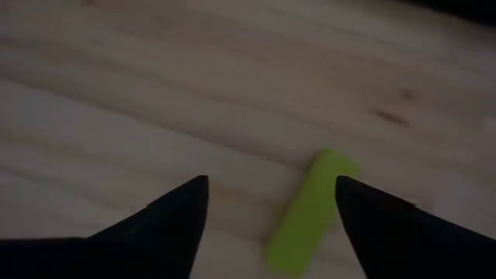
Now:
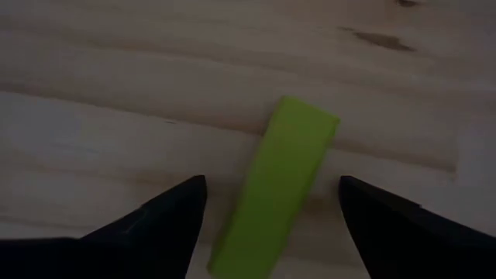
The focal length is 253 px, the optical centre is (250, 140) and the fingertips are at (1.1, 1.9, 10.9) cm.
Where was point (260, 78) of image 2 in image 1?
[307, 132]
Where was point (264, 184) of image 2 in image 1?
[306, 204]
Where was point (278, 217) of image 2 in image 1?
[314, 227]
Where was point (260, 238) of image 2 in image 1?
[299, 239]
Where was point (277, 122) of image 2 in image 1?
[320, 165]
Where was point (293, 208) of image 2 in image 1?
[324, 222]
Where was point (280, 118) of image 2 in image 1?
[321, 162]
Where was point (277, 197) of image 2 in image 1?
[314, 213]
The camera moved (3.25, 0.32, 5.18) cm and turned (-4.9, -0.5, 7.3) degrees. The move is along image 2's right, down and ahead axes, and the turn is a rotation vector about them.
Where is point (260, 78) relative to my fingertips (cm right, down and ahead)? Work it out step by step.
In image 1: (307, 132)
Lens distortion: small
Corrected for the turn = (307, 132) rotated by (4.9, 0.5, -7.3) degrees = (307, 103)
Shift in x = 307 − 260 = 47 px
Pixels from centre = 307 − 250 = 57 px
Depth = (focal length × move right − pixels from centre × move ahead) / shift = (253 × 3.25 − 57 × 5.18) / 47 = (822.25 − 295.26) / 47 = 526.99 / 47 = 11.2 cm
Right of the camera = (x − centre x) × depth / focal length = (260 − 250) × 11.2 / 253 = 0.4 cm
Down from the camera = (y − centre y) × depth / focal length = (78 − 140) × 11.2 / 253 = -2.7 cm
Offset = (right, down, depth) − fingertips = (0.4, -2.7, 11.2) − (1.1, 1.9, 10.9) = (-0.7, -4.6, 0.3) cm
Between the fingers? no
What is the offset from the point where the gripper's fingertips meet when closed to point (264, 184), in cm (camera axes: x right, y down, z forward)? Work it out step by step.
In image 1: (306, 204)
Lens distortion: small
Corrected for the turn = (306, 204) rotated by (4.9, 0.5, -7.3) degrees = (314, 174)
Shift in x = 314 − 264 = 50 px
Pixels from centre = 314 − 250 = 64 px
Depth = (focal length × move right − pixels from centre × move ahead) / shift = (253 × 3.25 − 64 × 5.18) / 50 = (822.25 − 331.52) / 50 = 490.73 / 50 = 9.8 cm
Right of the camera = (x − centre x) × depth / focal length = (264 − 250) × 9.8 / 253 = 0.5 cm
Down from the camera = (y − centre y) × depth / focal length = (184 − 140) × 9.8 / 253 = 1.7 cm
Offset = (right, down, depth) − fingertips = (0.5, 1.7, 9.8) − (1.1, 1.9, 10.9) = (-0.6, -0.2, -1.1) cm
Between the fingers? yes
